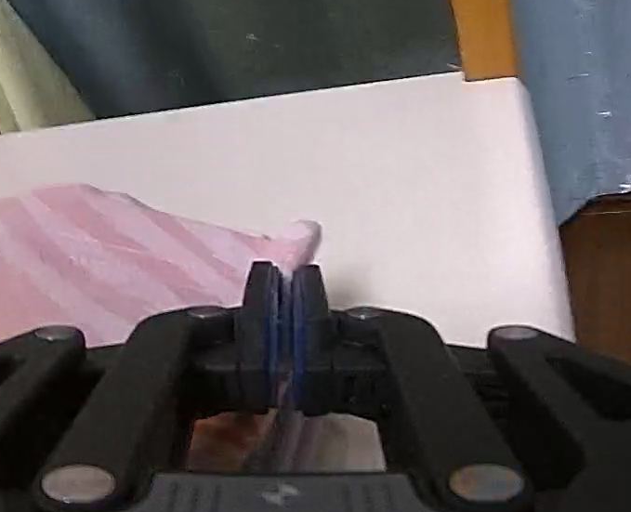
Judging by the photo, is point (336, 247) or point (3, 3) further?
point (3, 3)

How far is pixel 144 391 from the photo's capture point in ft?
0.255

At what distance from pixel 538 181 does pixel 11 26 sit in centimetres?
51.9

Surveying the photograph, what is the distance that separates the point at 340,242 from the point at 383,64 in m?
0.402

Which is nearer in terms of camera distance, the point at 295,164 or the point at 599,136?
the point at 295,164

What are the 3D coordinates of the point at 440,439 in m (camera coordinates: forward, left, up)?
(0.069, -0.013, -0.019)

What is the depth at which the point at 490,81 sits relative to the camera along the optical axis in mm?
311

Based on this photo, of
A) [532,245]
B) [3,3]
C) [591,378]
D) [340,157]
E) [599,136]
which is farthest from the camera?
[599,136]

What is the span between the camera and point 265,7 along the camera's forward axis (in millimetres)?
610

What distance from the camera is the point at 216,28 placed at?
645 millimetres

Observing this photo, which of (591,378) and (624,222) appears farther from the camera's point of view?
(624,222)

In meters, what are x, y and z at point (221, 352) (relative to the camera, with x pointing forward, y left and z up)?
(0.102, 0.014, -0.015)

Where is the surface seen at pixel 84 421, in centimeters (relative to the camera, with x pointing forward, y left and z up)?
(7.1, 2.4, -1.9)

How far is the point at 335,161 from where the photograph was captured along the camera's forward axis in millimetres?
302

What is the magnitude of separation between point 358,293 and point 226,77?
1.635 ft

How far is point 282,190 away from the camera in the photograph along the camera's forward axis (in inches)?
11.62

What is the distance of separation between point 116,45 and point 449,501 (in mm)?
757

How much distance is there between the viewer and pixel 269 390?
0.099 metres

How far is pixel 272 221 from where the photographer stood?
0.927 feet

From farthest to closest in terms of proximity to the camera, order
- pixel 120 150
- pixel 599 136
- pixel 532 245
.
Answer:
pixel 599 136
pixel 120 150
pixel 532 245

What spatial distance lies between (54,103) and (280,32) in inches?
8.97

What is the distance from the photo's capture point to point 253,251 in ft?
0.532

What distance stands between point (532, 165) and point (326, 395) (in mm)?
190
